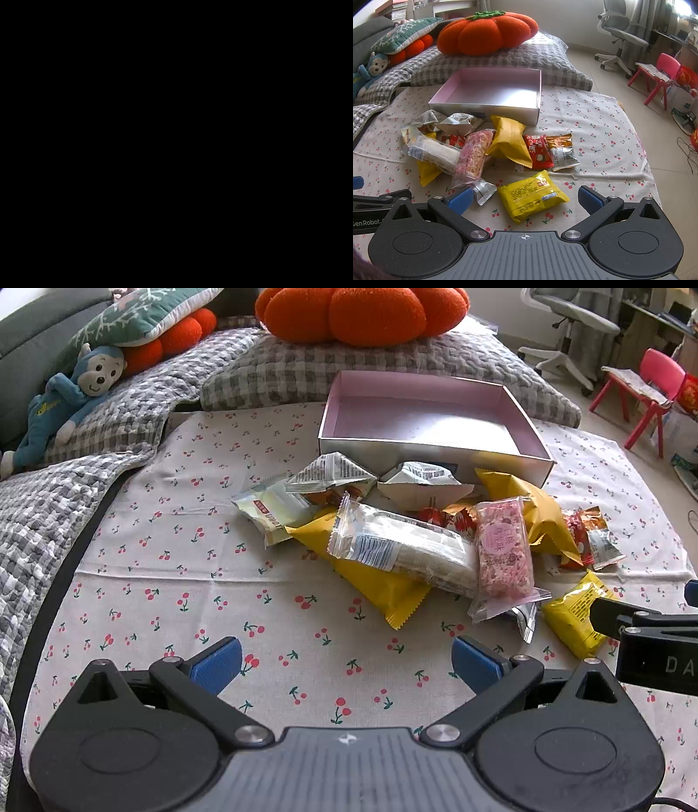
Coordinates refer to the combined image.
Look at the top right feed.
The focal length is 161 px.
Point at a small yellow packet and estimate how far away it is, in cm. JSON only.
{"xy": [533, 195], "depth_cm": 21.4}
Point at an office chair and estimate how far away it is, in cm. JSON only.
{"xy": [618, 32], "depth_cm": 109.9}
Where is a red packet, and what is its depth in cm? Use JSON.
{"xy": [538, 151], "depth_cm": 26.3}
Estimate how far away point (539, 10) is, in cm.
151.7
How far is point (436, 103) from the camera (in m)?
0.307
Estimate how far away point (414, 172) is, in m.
0.252
